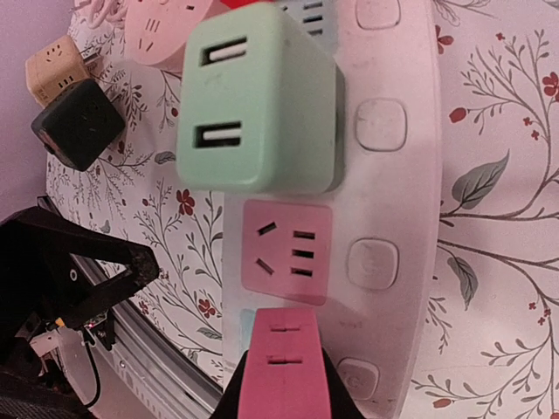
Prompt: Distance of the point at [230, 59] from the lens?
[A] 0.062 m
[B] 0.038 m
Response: [A] 0.062 m

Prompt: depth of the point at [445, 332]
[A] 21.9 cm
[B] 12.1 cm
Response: [B] 12.1 cm

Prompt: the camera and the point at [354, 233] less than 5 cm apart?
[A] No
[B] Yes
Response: [A] No

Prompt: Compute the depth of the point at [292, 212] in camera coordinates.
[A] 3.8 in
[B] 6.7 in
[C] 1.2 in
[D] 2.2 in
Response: [A] 3.8 in

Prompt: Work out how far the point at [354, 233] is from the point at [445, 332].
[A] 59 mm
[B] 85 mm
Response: [B] 85 mm

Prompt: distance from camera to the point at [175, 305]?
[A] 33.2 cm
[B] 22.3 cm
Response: [B] 22.3 cm

